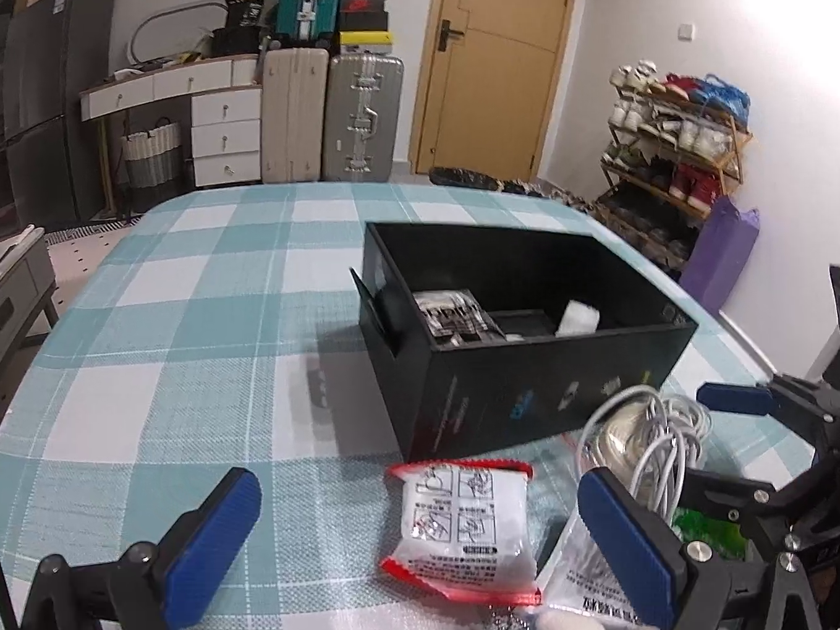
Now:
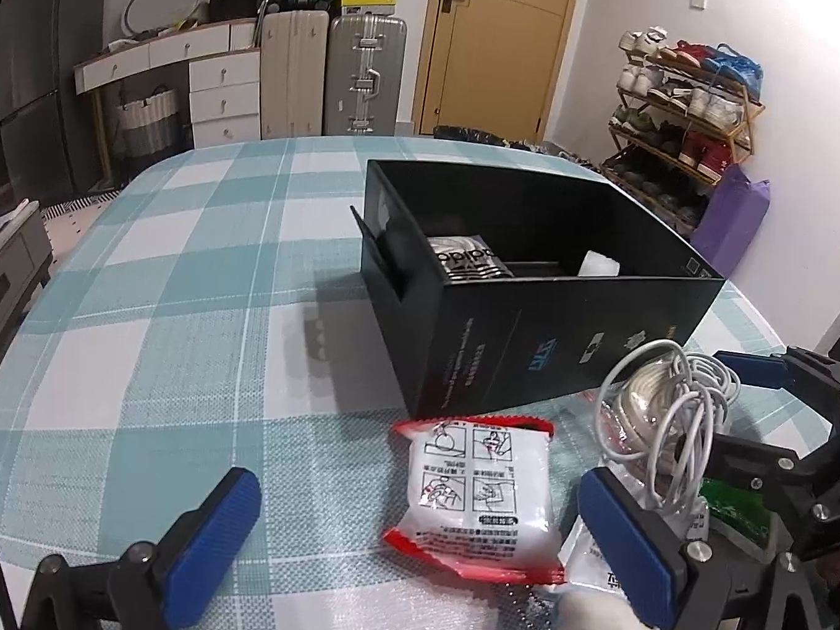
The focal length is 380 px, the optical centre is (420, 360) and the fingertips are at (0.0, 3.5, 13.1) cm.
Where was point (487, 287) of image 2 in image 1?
[470, 350]
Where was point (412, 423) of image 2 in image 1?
[405, 466]
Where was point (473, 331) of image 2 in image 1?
[459, 386]
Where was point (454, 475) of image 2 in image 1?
[441, 511]
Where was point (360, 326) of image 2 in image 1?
[359, 377]
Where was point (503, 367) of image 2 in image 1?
[486, 416]
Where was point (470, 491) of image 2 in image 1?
[455, 525]
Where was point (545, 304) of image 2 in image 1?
[524, 361]
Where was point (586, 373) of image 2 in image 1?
[566, 418]
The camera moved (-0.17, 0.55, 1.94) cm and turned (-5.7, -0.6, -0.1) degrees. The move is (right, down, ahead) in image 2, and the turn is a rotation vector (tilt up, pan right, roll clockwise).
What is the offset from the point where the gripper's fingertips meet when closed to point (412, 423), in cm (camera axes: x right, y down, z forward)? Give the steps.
Match in image 1: (405, 466)
Lens distortion: small
With the camera's turn undone = (405, 466) rotated by (5.7, 0.6, 0.1) degrees = (409, 426)
Parallax in x = 409 − 412 = -3 px, too small to triangulate
Depth by eye ≈ 14.8 cm
Right of the camera = (x − centre x) × depth ÷ focal length = (412 − 420) × 14.8 ÷ 380 = -0.3 cm
Down from the camera = (y − centre y) × depth ÷ focal length = (423 − 360) × 14.8 ÷ 380 = 2.5 cm
From the fingertips = (right, down, depth) − fingertips = (-0.3, 2.5, 14.8) − (0.0, 3.5, 13.1) = (-0.3, -1.0, 1.7) cm
If I closed now, would that point be between the fingertips? no
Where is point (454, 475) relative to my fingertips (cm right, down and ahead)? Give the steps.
Match in image 1: (441, 511)
Lens distortion: small
With the camera's turn undone = (441, 511) rotated by (5.7, 0.6, 0.1) degrees = (444, 469)
Parallax in x = 444 − 454 = -10 px
Pixels from centre = 444 − 420 = 24 px
Depth = (focal length × move right − pixels from centre × move ahead) ÷ parallax = (380 × (-0.17) − 24 × 1.94) ÷ (-10) = (-64.6 − 46.56) ÷ (-10) = -111.16 ÷ (-10) = 11.1 cm
Right of the camera = (x − centre x) × depth ÷ focal length = (454 − 420) × 11.1 ÷ 380 = 1.0 cm
Down from the camera = (y − centre y) × depth ÷ focal length = (475 − 360) × 11.1 ÷ 380 = 3.4 cm
From the fingertips = (right, down, depth) − fingertips = (1.0, 3.4, 11.1) − (0.0, 3.5, 13.1) = (1.0, -0.1, -2.0) cm
If I closed now, would that point be between the fingertips? yes
